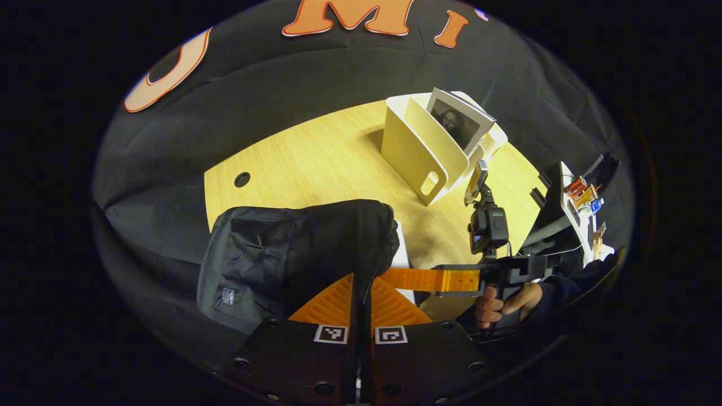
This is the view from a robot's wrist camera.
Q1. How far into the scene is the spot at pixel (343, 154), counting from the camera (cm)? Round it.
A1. I'd estimate 49 centimeters.

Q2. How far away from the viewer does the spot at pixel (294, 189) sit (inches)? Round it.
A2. Close to 17 inches.

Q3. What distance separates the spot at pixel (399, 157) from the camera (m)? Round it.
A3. Estimated at 0.42 meters.

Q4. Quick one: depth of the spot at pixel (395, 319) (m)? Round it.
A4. It's about 0.08 meters away.

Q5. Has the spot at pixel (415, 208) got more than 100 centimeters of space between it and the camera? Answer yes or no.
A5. no

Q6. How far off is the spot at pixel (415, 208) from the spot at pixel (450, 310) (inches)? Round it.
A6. I get 12 inches.

